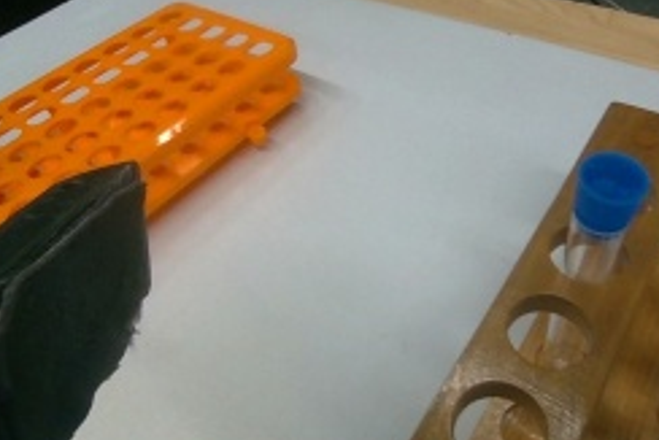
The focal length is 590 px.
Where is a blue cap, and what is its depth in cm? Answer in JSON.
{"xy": [611, 190], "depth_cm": 14.3}
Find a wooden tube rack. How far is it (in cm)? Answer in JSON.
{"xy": [541, 414], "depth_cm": 14.4}
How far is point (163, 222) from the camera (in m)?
0.33
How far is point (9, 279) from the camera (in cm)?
5.9
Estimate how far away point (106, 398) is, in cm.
25.3
